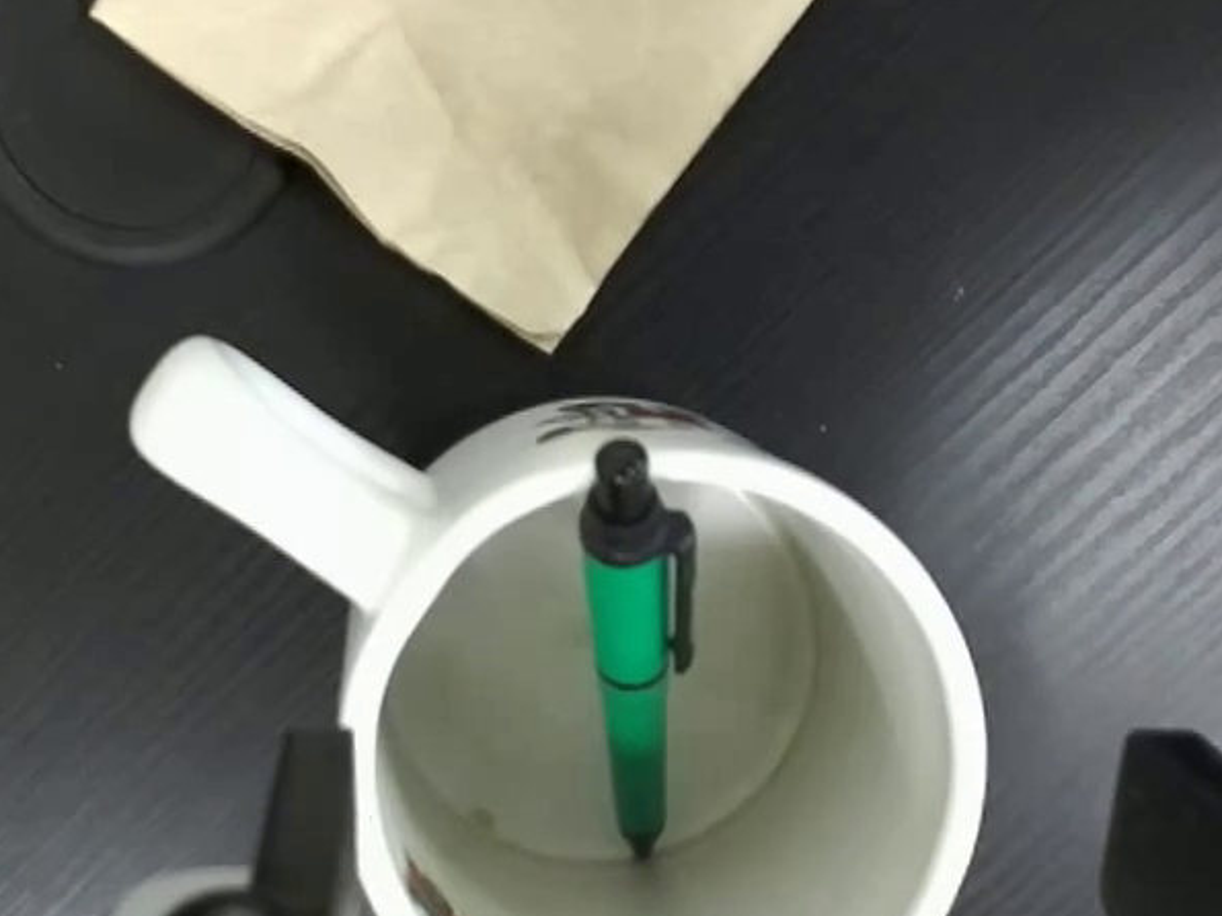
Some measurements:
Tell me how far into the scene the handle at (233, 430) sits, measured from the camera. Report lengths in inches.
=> 8.3 inches
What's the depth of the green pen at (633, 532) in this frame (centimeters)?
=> 19.2 centimeters
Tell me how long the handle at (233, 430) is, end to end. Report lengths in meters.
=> 0.046 meters
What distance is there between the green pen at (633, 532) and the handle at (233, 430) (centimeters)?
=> 5.9 centimeters
